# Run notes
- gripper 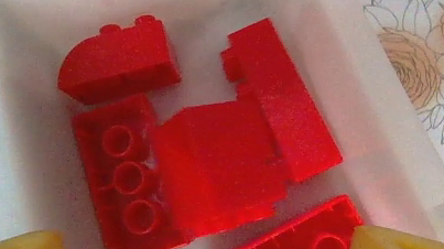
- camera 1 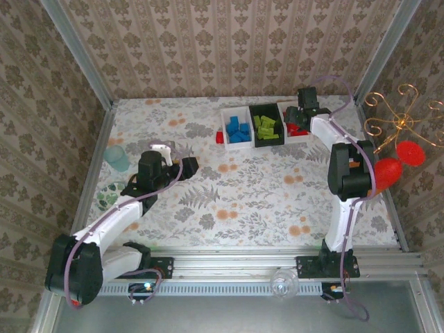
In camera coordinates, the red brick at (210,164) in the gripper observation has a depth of 0.156m.
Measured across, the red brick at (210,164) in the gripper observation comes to 0.043m.
